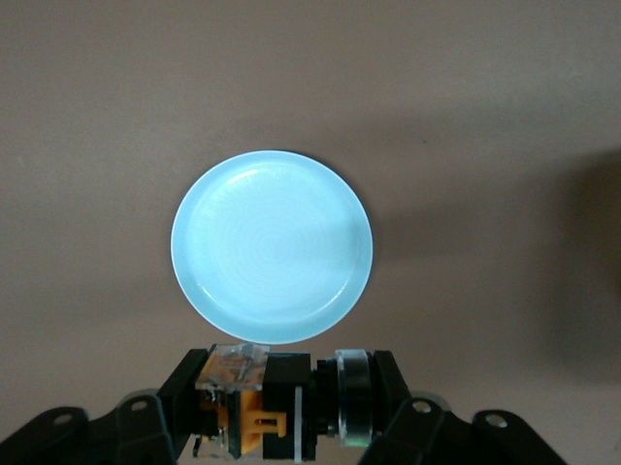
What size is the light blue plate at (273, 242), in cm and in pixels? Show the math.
Actual size ≈ 18.4 cm
Opposite edges: (171, 247), (372, 247)
Apparent size = 372 - 171 = 201 px
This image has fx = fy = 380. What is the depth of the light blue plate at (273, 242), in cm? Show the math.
Distance from the camera = focal length × actual size / apparent size = 380 × 18.4 / 201 = 34.8 cm
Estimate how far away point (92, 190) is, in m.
0.35
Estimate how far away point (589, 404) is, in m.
0.42
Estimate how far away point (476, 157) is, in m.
0.35
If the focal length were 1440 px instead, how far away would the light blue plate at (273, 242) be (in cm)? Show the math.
Distance from the camera = focal length × actual size / apparent size = 1440 × 18.4 / 201 = 131.8 cm
